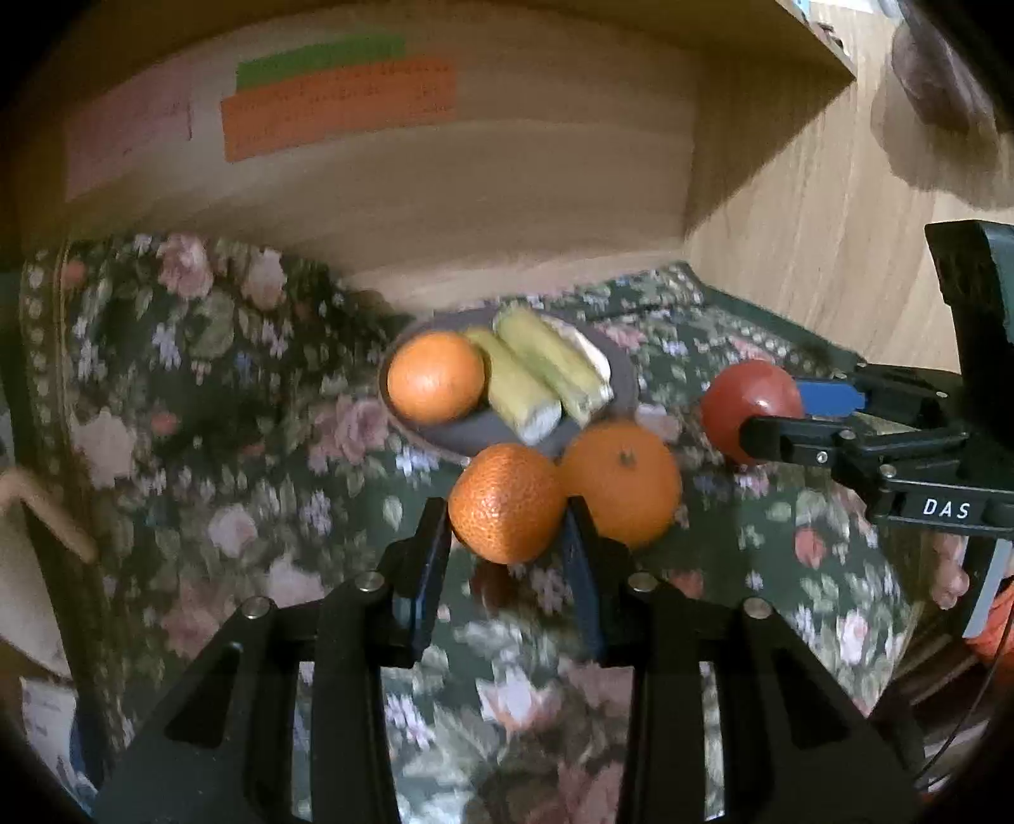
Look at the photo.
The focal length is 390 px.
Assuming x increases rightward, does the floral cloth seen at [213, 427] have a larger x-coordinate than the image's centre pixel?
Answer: no
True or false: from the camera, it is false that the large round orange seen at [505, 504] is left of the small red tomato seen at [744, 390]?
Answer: false
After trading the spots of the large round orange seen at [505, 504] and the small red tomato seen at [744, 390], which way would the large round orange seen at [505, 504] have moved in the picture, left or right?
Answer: right
